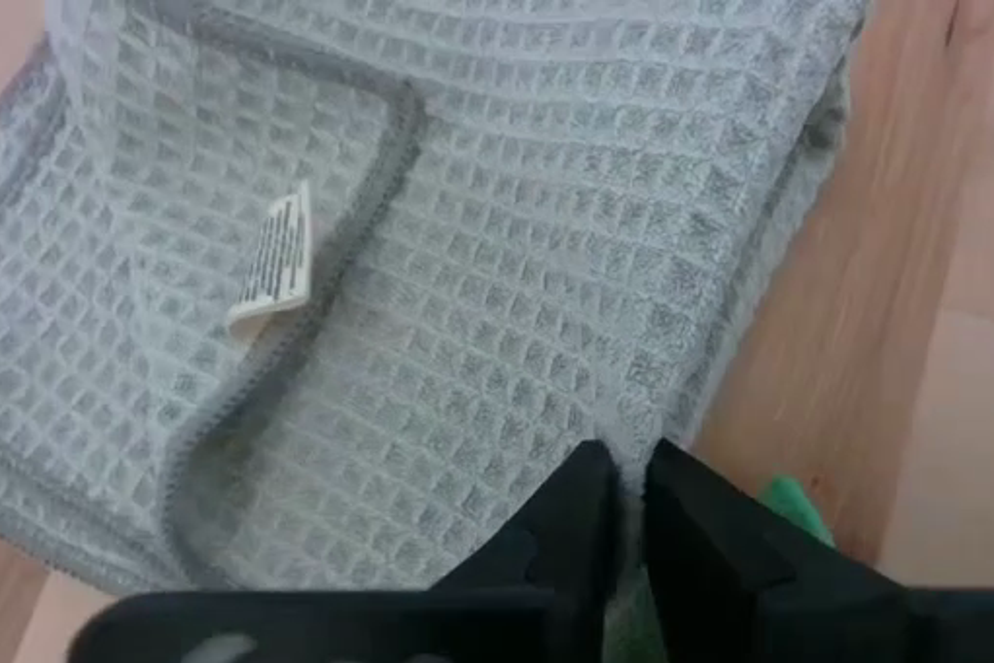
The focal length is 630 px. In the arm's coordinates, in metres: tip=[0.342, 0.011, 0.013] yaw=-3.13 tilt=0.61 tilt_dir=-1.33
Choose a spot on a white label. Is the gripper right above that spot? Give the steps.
White label: pixel (279, 273)
Spot straight below the gripper: (626, 473)
Gap right in the image ≈ -0.065 m
Gap up in the image ≈ 0.038 m
Image right, in the arm's axes = (cos(yaw), sin(yaw)) = (cos(-3.13), sin(-3.13)) = (-1.000, -0.012)
Image up, in the arm's axes = (-sin(yaw), cos(yaw)) = (0.012, -1.000)
Move = gap right · image right + gap up · image up = -0.065 · (-1.000, -0.012) + 0.038 · (0.012, -1.000) = (0.065, -0.037) m
Goal = tip + move = (0.342, 0.011) + (0.065, -0.037) = (0.407, -0.026) m
Length of the move = √(0.065² + (-0.037)²) = 0.075 m
Lined up (within 0.02 m)? 0.075 ≥ 0.02, so no
